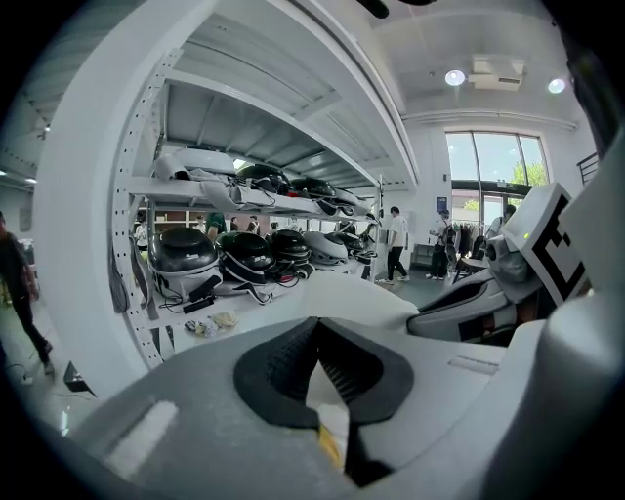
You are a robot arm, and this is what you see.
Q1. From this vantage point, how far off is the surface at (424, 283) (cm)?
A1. 259 cm

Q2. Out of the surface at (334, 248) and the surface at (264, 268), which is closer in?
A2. the surface at (264, 268)

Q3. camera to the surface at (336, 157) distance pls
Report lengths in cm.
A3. 94 cm

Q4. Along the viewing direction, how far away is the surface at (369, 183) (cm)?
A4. 142 cm

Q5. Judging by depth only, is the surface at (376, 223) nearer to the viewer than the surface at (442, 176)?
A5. yes

